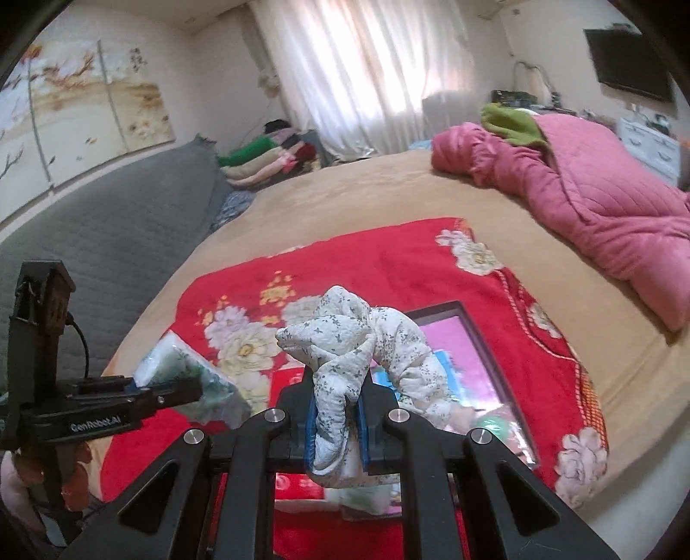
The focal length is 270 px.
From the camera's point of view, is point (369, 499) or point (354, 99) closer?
point (369, 499)

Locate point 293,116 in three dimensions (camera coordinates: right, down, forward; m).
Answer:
(-0.491, -1.865, 2.308)

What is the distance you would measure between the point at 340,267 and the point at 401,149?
2.417 metres

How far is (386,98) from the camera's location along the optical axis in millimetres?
2127

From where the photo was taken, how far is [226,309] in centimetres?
66.3

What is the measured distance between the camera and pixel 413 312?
1.422ft

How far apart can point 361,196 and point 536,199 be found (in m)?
0.687

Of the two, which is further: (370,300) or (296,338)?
(370,300)

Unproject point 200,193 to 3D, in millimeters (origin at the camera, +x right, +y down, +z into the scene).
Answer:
(-843, -612, 1373)

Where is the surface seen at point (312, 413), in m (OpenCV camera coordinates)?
(-0.010, 0.041, 0.085)

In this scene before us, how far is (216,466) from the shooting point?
6.3 centimetres

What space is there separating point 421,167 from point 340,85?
1.686 metres

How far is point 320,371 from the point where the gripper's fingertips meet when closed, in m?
0.033

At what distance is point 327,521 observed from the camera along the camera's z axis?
0.761ft

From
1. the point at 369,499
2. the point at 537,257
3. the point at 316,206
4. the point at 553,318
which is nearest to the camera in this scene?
the point at 369,499

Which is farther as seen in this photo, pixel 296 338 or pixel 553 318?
pixel 553 318

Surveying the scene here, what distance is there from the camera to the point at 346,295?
0.122 meters

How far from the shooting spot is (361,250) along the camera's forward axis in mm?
676

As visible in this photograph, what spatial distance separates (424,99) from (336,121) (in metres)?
0.985

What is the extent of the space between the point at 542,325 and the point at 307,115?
9.179ft

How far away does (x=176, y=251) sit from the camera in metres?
1.089

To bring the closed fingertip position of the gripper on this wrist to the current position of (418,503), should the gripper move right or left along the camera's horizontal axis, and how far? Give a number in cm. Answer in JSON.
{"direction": "right", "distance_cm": 1.7}

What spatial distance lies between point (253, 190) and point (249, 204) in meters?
0.379

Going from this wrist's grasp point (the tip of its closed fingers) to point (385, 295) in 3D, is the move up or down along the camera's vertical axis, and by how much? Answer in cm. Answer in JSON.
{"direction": "up", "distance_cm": 3.5}

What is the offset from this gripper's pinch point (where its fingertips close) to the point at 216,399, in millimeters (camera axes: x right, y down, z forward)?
(-100, 47, 57)

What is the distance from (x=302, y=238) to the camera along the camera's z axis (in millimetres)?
870

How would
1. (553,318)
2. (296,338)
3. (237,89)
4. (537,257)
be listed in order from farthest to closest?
(237,89), (537,257), (553,318), (296,338)
